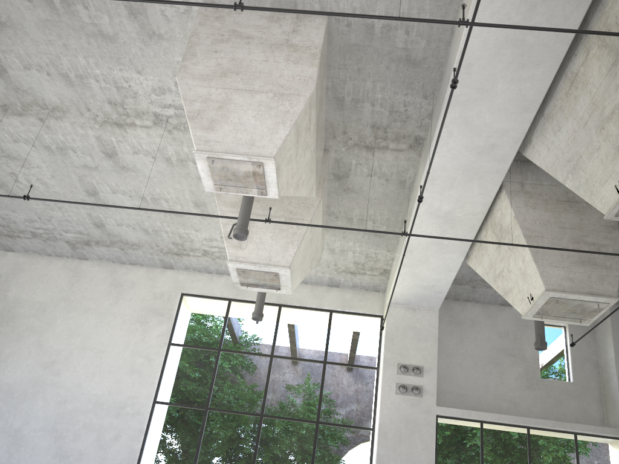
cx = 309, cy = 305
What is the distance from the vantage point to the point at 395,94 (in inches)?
356

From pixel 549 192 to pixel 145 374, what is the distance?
10.9 meters

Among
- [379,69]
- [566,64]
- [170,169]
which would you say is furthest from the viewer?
[170,169]

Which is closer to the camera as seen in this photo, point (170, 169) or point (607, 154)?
point (607, 154)

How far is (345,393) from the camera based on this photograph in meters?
33.3

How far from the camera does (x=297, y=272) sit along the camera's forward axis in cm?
1009

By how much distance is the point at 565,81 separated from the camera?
7.55 metres

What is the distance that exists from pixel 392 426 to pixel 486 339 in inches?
158

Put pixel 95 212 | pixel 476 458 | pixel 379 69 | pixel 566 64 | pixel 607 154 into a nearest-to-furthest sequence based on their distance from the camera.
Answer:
pixel 607 154
pixel 566 64
pixel 379 69
pixel 95 212
pixel 476 458

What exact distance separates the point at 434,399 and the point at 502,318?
3.59 meters

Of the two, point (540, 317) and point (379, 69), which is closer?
point (379, 69)

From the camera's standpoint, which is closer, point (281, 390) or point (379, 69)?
point (379, 69)

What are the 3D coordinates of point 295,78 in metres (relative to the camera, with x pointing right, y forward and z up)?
(-0.19, 7.29, 3.13)

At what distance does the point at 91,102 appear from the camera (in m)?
10.1

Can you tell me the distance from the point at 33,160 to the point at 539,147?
34.6 feet

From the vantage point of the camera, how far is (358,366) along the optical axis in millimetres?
14610

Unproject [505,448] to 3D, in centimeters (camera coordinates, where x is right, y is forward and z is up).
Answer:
(1161, 3153, -848)

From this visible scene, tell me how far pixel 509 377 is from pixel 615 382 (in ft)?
8.33

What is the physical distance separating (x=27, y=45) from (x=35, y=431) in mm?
9451

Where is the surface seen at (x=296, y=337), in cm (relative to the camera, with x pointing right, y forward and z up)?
(-80, 3271, -195)

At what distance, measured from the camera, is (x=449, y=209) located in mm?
10478

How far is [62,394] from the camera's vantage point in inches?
566

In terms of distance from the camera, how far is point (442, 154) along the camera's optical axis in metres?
9.12
